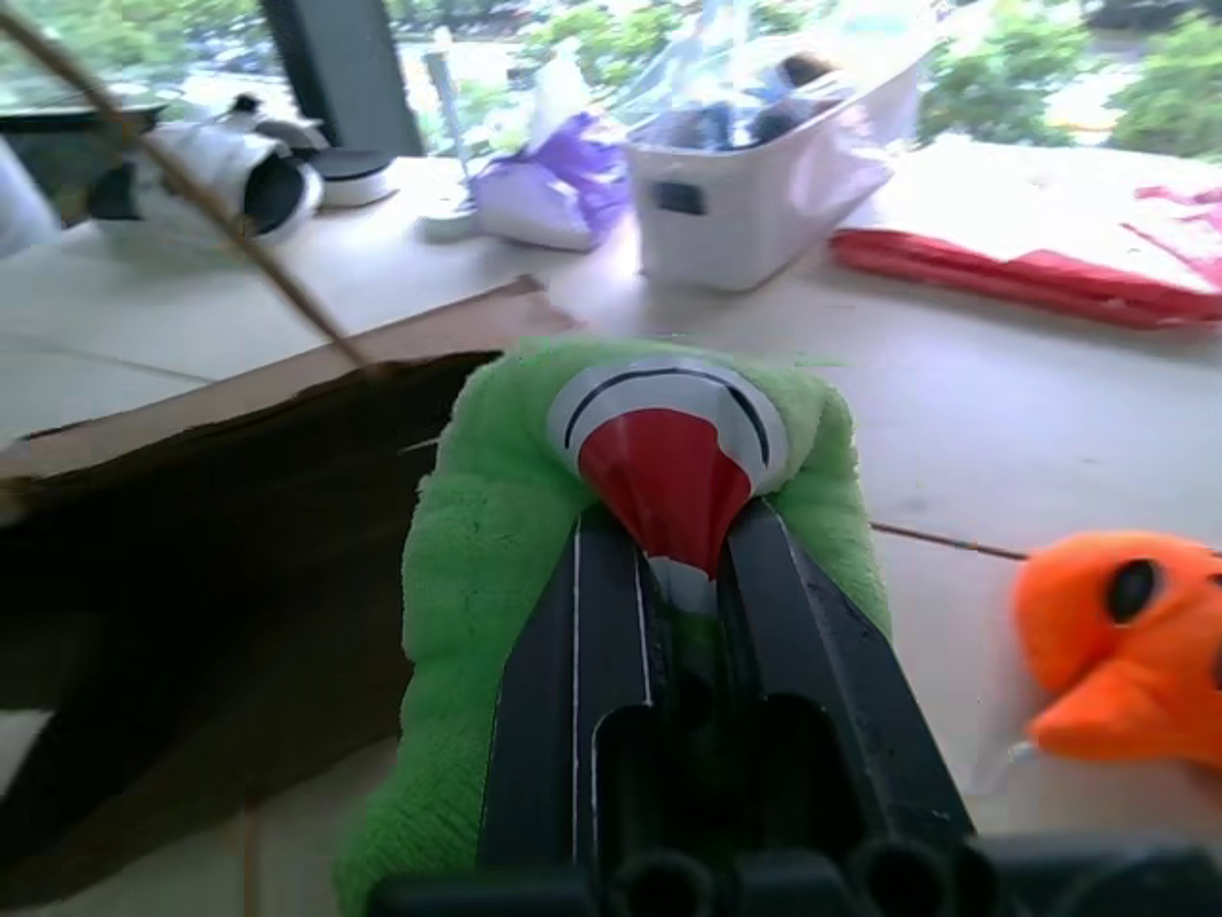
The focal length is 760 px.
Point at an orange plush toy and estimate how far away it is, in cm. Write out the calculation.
Location: (1117, 610)
Endpoints: (1117, 533), (1117, 759)
Size in the image = 759 - 533 = 226 px
Physical size ≈ 6.9 cm
Depth = focal length · physical size / size in the image = 760 · 6.9 / 226 = 23.2 cm
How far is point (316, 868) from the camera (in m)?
0.224
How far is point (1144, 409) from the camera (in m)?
0.340
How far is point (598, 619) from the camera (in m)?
0.068
